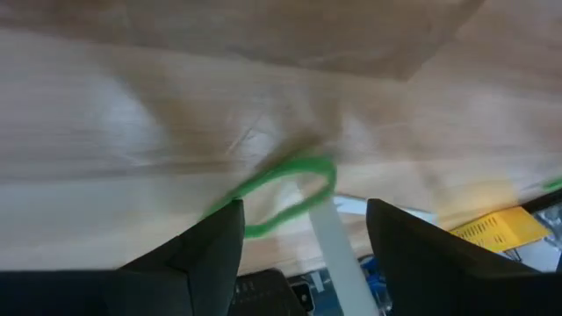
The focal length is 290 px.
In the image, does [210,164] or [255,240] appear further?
[255,240]

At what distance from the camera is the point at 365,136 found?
9.9cm

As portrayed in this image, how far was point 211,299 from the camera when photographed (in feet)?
0.227

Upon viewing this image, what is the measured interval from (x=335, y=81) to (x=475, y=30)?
35 millimetres

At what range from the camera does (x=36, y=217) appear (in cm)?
8.4

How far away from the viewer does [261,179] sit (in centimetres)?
10.5

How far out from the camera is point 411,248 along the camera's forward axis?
0.250ft

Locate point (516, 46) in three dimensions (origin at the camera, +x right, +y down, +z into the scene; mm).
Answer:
(64, -32, 77)

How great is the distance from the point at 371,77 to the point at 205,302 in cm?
6.8

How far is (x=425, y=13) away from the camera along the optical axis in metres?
0.058

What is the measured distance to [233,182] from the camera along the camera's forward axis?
100mm

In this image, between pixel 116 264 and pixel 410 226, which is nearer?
pixel 410 226

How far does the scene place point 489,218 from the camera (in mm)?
469

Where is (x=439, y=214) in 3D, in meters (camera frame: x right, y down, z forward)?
(0.175, 0.060, 0.315)

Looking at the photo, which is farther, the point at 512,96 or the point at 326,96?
the point at 512,96

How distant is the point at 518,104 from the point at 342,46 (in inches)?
3.82

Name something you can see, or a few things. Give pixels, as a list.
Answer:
- green rubber band (283, 194)

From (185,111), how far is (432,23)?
57 mm
